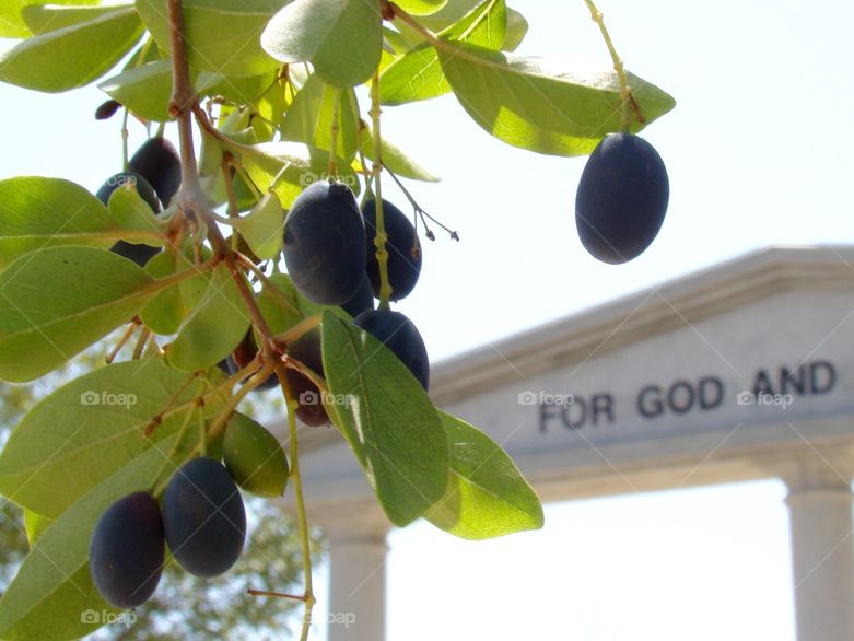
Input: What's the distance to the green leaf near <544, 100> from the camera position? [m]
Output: 0.359 m.
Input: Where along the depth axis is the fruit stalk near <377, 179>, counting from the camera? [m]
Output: 0.358 m.
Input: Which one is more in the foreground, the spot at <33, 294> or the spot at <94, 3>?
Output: The spot at <33, 294>.
